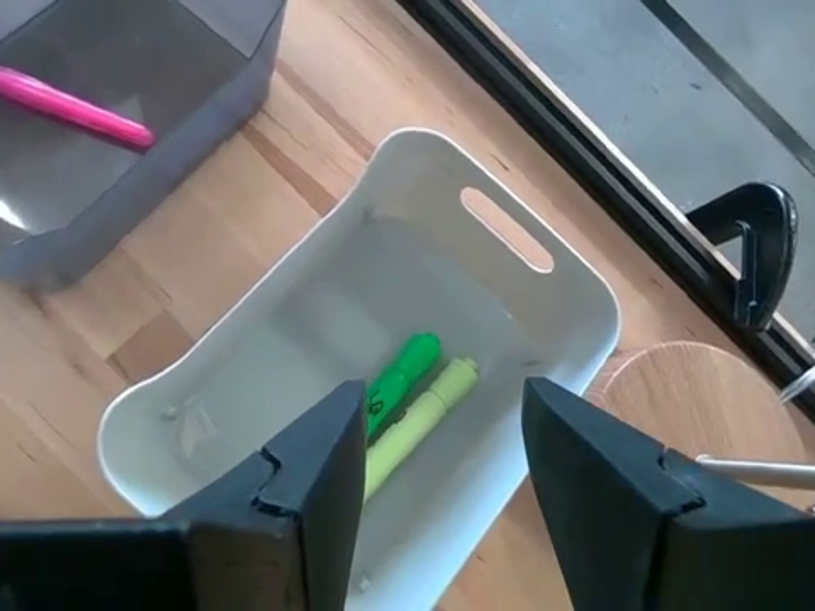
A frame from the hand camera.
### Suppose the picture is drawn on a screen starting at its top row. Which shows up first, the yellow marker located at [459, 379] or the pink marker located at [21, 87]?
the pink marker

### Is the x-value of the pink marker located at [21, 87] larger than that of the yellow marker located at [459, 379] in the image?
no

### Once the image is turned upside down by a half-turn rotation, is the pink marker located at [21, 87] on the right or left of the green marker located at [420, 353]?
right

